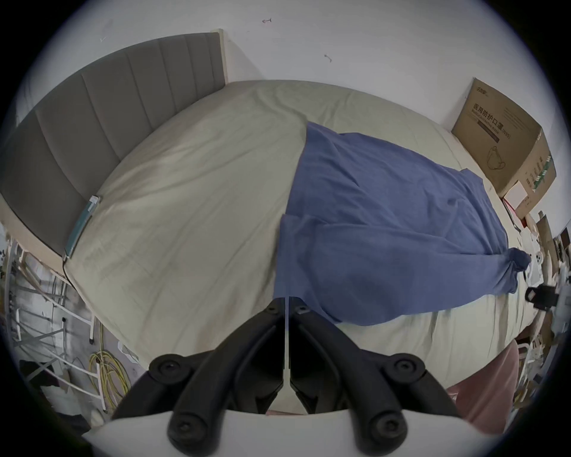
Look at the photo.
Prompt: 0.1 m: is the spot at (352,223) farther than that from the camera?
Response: Yes

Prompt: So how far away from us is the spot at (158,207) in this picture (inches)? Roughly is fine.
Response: 9

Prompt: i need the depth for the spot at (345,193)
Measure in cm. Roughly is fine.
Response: 23

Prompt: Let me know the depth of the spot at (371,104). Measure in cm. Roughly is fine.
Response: 53

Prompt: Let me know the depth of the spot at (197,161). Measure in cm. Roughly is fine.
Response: 28

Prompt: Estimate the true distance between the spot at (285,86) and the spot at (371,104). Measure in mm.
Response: 397

